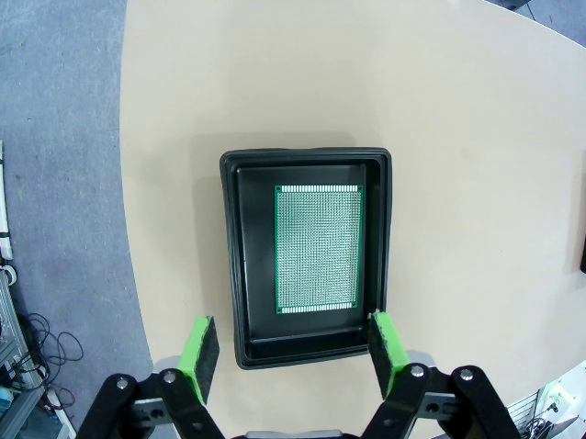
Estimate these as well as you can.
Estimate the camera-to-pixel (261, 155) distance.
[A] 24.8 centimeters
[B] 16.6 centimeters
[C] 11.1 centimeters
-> A
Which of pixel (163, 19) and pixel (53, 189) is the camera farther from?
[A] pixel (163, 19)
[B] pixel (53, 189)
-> B
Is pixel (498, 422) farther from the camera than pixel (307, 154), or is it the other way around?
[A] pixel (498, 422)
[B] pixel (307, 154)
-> B
